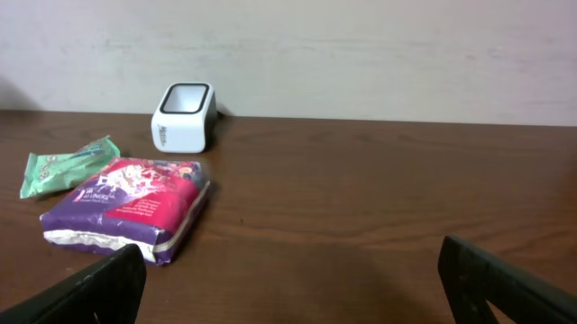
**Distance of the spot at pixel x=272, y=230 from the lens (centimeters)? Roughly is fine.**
34 cm

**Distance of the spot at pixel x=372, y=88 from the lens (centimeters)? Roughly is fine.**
57 cm

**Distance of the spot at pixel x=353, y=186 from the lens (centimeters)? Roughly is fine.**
41 cm

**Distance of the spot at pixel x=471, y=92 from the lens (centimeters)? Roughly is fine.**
55 cm

